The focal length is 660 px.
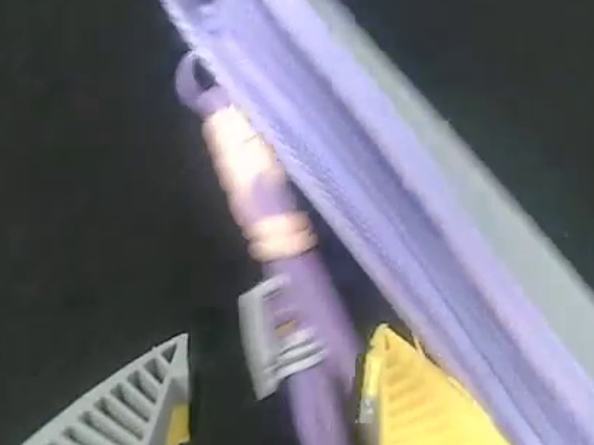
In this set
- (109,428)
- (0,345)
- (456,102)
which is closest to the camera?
(109,428)

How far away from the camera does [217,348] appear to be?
20.5 cm

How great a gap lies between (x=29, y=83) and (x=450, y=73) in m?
0.151

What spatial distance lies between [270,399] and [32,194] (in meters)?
0.099

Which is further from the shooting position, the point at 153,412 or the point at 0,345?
the point at 0,345

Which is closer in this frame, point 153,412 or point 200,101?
point 153,412

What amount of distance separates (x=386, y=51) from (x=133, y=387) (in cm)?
18.0

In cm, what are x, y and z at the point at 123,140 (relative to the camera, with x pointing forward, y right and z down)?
(22.0, -5.8, -2.7)

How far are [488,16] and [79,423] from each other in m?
0.227

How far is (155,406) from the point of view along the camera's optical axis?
10.6 centimetres

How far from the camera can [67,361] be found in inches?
7.67

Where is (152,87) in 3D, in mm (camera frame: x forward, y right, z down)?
(228, -50, -46)

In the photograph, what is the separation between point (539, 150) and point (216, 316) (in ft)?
0.447

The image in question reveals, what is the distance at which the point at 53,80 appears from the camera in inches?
8.68

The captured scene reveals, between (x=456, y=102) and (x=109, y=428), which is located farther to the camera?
(x=456, y=102)

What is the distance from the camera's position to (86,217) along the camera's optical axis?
20.9cm

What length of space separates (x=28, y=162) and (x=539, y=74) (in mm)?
190

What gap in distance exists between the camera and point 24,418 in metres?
0.188

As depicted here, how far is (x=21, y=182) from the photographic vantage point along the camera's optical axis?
0.683 ft

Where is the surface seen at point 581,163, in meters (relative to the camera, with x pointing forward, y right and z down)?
(0.255, 0.106, -0.022)

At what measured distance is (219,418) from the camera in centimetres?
19.9

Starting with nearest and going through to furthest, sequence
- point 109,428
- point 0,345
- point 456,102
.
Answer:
point 109,428, point 0,345, point 456,102

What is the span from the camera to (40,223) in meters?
0.205
